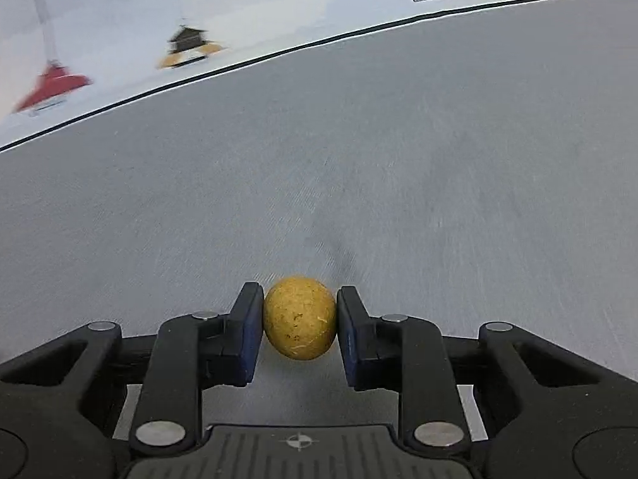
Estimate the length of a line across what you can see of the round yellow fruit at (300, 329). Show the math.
Real size ~ 2.4 cm
Edges: (300, 275), (300, 360)
Size in pixels = 360 - 275 = 85 px
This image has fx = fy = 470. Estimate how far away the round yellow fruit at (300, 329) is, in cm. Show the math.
Depth = focal length * real size / size in pixels = 470 * 2.4 / 85 = 13.3 cm
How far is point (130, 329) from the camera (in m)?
0.199
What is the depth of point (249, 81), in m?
0.337
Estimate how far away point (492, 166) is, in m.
0.240
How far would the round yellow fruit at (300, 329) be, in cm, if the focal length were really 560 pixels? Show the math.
Depth = focal length * real size / size in pixels = 560 * 2.4 / 85 = 15.8 cm
